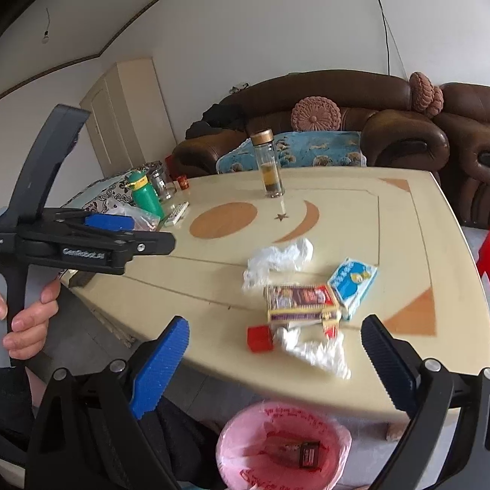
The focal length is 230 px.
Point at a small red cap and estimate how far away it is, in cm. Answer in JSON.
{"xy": [260, 338], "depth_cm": 29.5}
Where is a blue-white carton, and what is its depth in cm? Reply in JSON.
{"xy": [352, 287], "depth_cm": 33.9}
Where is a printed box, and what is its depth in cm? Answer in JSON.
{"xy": [300, 305], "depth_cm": 27.4}
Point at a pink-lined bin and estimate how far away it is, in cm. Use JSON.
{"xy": [285, 449], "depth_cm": 48.5}
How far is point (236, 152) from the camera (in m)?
1.451
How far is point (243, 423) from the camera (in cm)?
40.2
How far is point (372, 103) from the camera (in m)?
1.293
